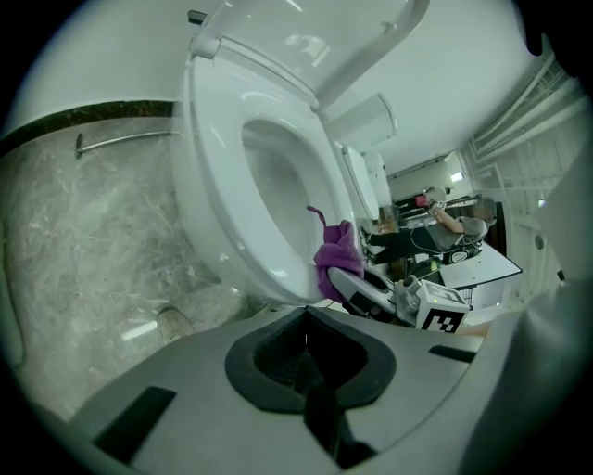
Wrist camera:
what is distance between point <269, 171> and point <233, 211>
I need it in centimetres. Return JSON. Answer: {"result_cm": 34.2}
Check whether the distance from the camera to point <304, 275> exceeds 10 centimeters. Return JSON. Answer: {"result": true}
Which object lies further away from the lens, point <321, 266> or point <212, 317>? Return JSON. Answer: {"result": "point <212, 317>"}
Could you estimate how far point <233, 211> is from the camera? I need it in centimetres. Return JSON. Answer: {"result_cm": 13.9}
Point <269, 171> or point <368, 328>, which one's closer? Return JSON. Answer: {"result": "point <368, 328>"}
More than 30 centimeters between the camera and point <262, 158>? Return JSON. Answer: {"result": true}
